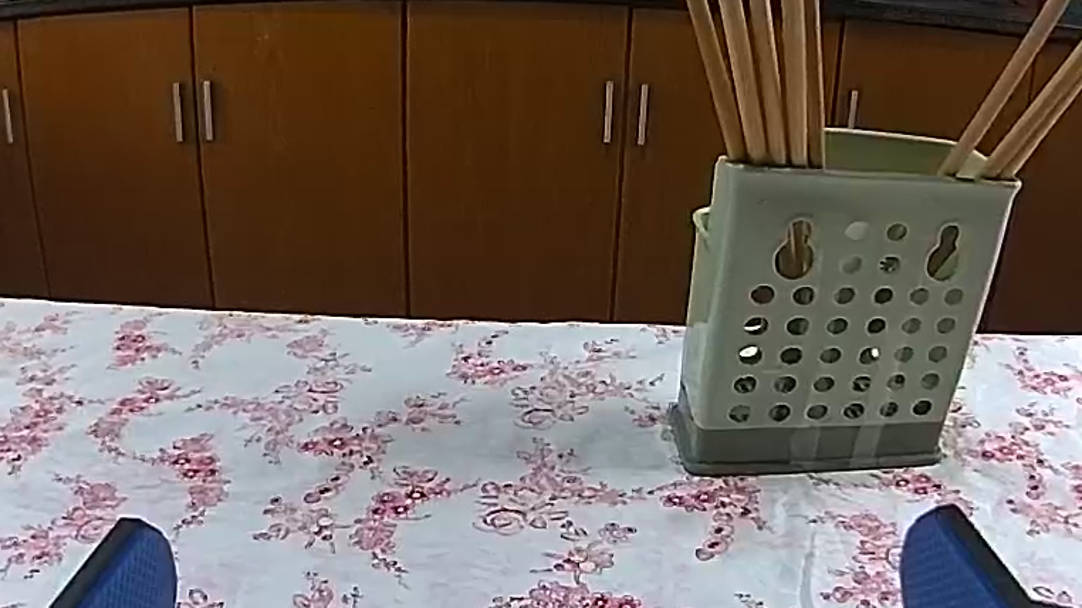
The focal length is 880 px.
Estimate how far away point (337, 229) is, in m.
1.53
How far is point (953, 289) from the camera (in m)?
0.34
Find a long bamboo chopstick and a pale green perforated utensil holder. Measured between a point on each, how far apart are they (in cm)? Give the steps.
Long bamboo chopstick: pixel (712, 54), depth ~ 29.5 cm
Pale green perforated utensil holder: pixel (845, 279), depth ~ 33.7 cm
Gap across the image ~ 10.0 cm
Depth gap = 33.7 - 29.5 = 4.2 cm
Total distance = sqrt(gap across the image**2 + depth gap**2) = sqrt(10.0**2 + 4.2**2) = 10.8 cm
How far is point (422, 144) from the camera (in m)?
1.47
